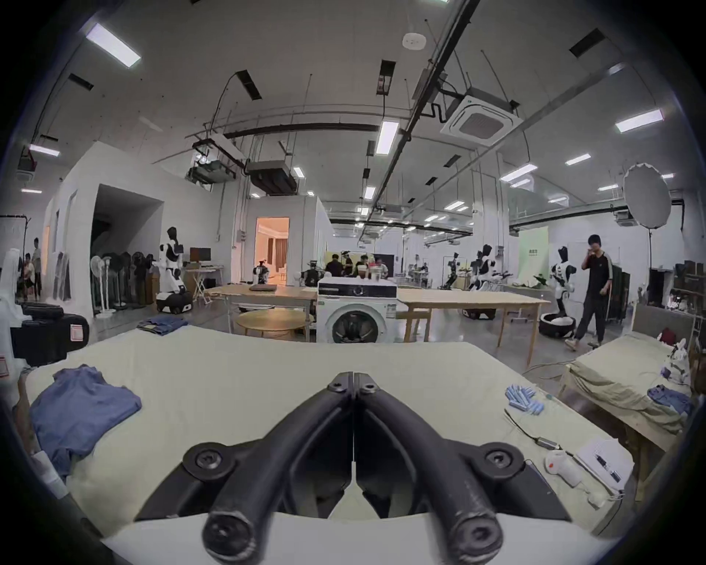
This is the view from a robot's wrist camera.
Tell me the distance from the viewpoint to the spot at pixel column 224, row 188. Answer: 5213 millimeters.
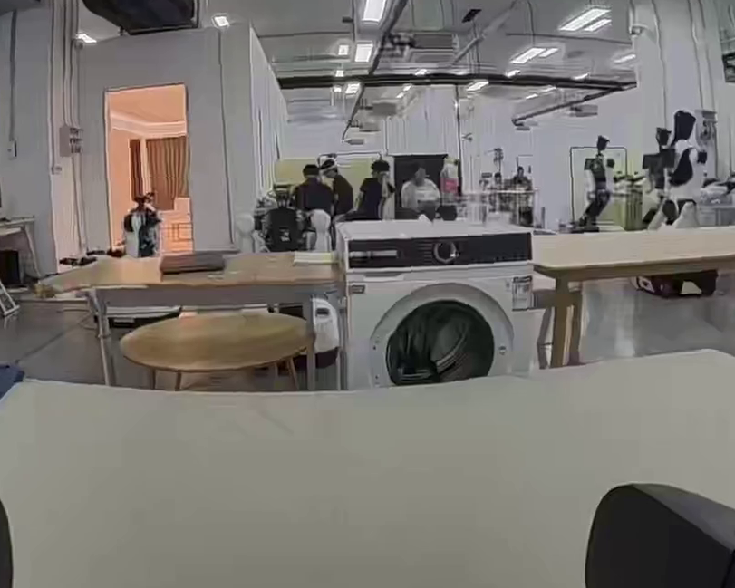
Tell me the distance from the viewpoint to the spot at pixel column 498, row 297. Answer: 1559 millimeters.
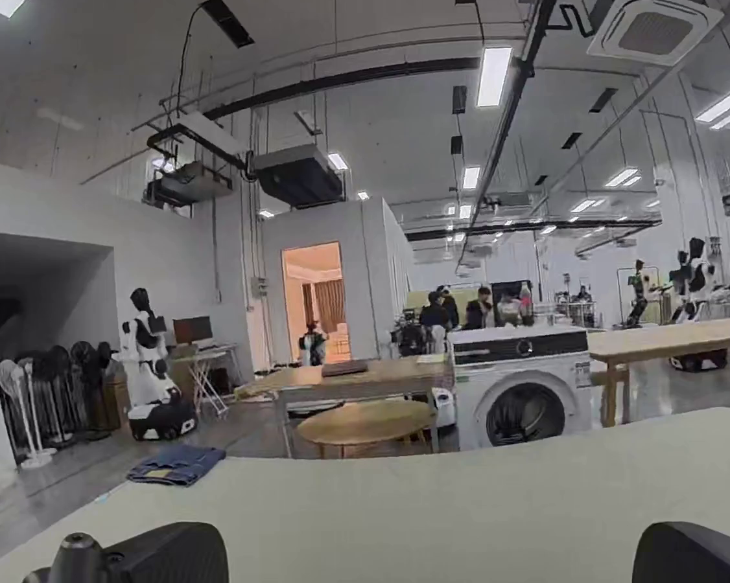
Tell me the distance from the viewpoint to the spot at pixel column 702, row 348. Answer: 1167 millimeters.
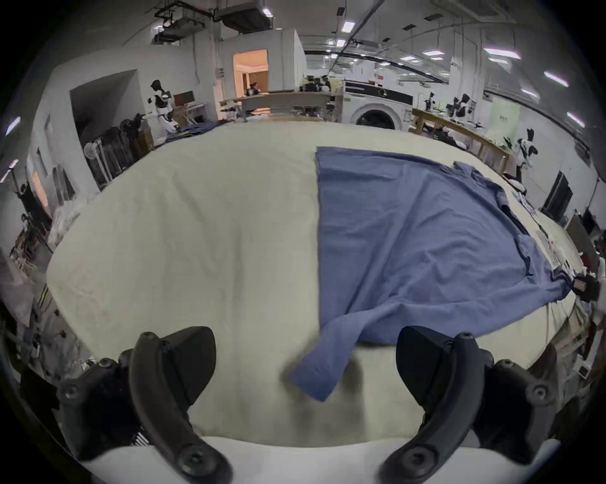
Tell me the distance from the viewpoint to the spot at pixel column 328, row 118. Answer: 1367 millimeters.
